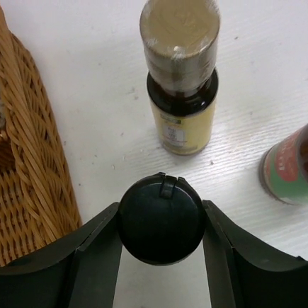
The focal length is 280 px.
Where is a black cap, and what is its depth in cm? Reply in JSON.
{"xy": [161, 219], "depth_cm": 12.8}
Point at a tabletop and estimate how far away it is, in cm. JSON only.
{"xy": [283, 70], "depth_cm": 24.7}
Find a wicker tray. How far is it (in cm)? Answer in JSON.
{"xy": [29, 176], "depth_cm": 18.6}
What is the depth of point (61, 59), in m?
0.259
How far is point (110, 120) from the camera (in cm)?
24.9
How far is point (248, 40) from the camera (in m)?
0.252
